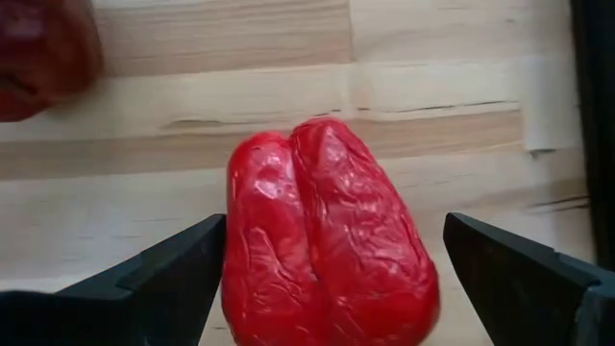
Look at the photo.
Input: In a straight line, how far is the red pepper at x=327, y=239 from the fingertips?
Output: ~0.9 in
